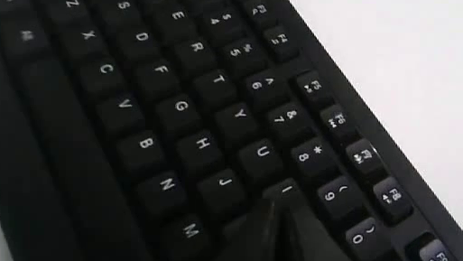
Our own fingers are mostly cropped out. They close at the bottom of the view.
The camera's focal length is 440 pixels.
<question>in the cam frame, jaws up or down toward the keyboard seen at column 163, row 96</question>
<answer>up</answer>
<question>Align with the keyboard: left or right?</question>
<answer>left</answer>
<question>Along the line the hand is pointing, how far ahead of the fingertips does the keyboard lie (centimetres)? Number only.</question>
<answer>7</answer>
